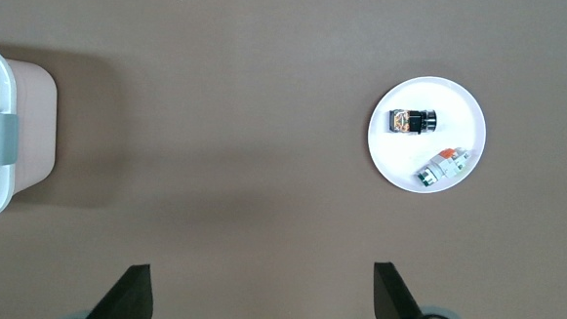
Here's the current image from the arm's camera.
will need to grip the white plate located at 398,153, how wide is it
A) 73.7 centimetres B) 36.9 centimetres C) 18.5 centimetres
C)
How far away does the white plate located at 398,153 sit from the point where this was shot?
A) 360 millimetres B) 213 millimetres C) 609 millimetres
C)
